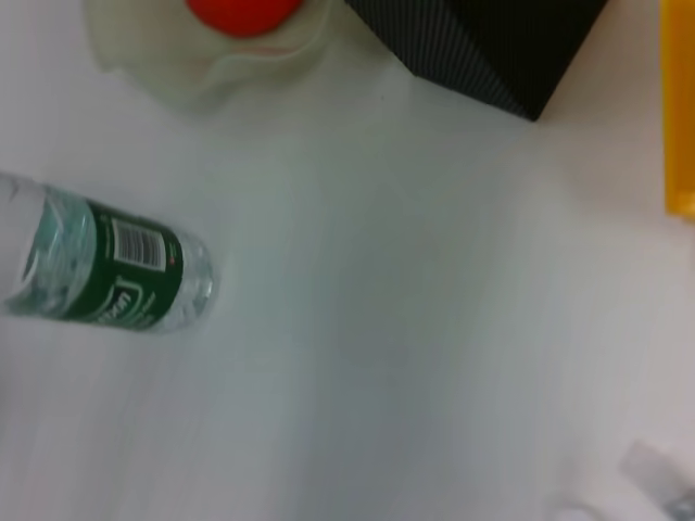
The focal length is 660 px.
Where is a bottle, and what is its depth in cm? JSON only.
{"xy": [114, 271], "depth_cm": 30.0}
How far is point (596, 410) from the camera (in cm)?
25.1
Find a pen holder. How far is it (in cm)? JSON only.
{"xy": [489, 49], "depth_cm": 23.3}
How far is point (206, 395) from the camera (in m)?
0.35
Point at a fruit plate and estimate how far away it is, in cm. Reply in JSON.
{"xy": [207, 65], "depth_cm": 37.8}
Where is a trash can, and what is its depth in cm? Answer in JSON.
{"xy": [678, 110], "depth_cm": 17.0}
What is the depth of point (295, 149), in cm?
35.1
